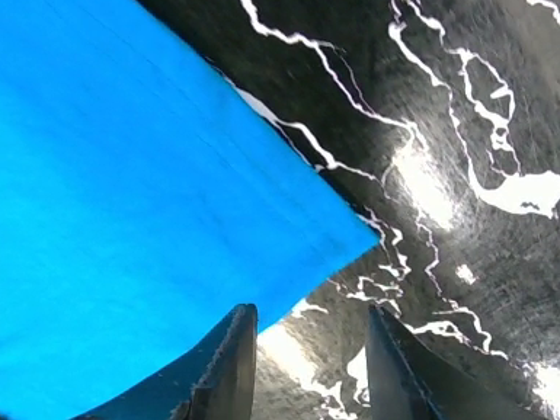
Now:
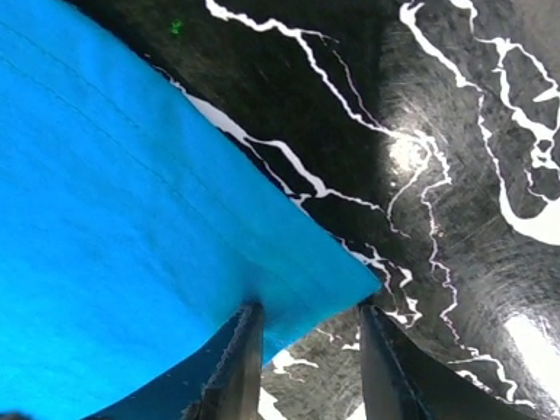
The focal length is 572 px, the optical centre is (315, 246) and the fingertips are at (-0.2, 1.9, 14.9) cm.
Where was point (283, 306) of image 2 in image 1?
[303, 258]
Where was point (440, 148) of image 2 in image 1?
[421, 132]
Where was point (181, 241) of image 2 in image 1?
[226, 200]
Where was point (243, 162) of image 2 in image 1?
[275, 139]
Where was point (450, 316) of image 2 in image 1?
[433, 271]
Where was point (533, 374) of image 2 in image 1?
[504, 327]
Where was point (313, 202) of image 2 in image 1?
[326, 172]
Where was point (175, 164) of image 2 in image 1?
[225, 140]
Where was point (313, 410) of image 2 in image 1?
[322, 352]
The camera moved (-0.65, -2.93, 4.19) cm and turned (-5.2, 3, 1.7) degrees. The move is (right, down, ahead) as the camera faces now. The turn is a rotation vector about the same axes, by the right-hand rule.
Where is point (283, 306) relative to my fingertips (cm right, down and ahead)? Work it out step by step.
Match in image 1: (303, 258)
Lens distortion: small
Corrected for the turn = (303, 258) rotated by (5.2, -3, -1.7) degrees = (272, 207)
Parallax in y = 207 - 306 = -99 px
Pixels from centre = 207 - 246 = -39 px
Depth = (focal length · move down - pixels from centre · move ahead) / parallax = (572 · (-2.93) - (-39) · 4.19) / (-99) = (-1675.96 - (-163.41)) / (-99) = -1512.55 / (-99) = 15.3 cm
Right of the camera = (x - centre x) · depth / focal length = (283 - 315) · 15.3 / 572 = -0.9 cm
Down from the camera = (y - centre y) · depth / focal length = (306 - 246) · 15.3 / 572 = 1.6 cm
From the fingertips = (right, down, depth) - fingertips = (-0.9, 1.6, 15.3) - (-0.2, 1.9, 14.9) = (-0.7, -0.3, 0.4) cm
Between the fingers? maybe
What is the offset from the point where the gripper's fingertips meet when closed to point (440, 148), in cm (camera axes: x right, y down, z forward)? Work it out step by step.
Match in image 1: (421, 132)
Lens distortion: small
Corrected for the turn = (421, 132) rotated by (5.2, -3, -1.7) degrees = (388, 75)
Parallax in y = 75 - 148 = -73 px
Pixels from centre = 75 - 246 = -171 px
Depth = (focal length · move down - pixels from centre · move ahead) / parallax = (572 · (-2.93) - (-171) · 4.19) / (-73) = (-1675.96 - (-716.49)) / (-73) = -959.47 / (-73) = 13.1 cm
Right of the camera = (x - centre x) · depth / focal length = (440 - 315) · 13.1 / 572 = 2.9 cm
Down from the camera = (y - centre y) · depth / focal length = (148 - 246) · 13.1 / 572 = -2.2 cm
From the fingertips = (right, down, depth) - fingertips = (2.9, -2.2, 13.1) - (-0.2, 1.9, 14.9) = (3.1, -4.1, -1.8) cm
Between the fingers? no
